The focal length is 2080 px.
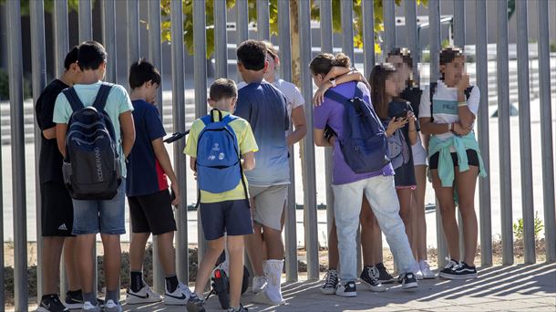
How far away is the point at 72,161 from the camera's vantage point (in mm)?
11937

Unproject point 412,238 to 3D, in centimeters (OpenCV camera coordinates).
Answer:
(98, 60, 1516)

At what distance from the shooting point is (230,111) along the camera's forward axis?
41.3 feet

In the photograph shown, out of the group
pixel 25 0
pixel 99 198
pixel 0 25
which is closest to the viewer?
pixel 99 198

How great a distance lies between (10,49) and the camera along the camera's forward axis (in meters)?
13.6

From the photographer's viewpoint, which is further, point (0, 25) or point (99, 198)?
point (0, 25)

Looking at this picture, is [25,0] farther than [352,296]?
Yes

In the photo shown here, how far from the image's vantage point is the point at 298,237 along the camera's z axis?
21.4m

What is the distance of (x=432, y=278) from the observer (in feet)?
50.8

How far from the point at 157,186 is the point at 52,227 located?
2.47 ft

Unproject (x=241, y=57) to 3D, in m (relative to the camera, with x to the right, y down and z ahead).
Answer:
(-0.23, -0.63, 13.42)

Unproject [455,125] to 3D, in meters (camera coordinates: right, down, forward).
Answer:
(1.30, -0.22, 15.22)

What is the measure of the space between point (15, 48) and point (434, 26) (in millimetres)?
4013

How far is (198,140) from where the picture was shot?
12.3m

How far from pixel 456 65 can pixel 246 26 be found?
5.16 feet

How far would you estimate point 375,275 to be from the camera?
47.8 ft

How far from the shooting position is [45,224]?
13.0 metres

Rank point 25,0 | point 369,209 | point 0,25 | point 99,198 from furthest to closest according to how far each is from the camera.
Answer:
point 0,25 > point 25,0 > point 369,209 > point 99,198

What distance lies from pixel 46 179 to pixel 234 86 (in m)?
1.32

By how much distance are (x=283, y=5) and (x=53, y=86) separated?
3.00m

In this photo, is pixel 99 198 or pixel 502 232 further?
pixel 502 232

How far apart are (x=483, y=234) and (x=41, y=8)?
15.7ft

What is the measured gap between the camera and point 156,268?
14.6 meters
